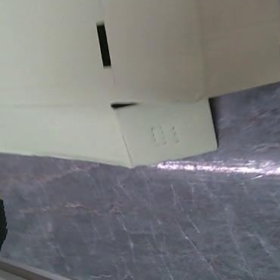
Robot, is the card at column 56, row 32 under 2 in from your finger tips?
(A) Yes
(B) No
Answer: (B)
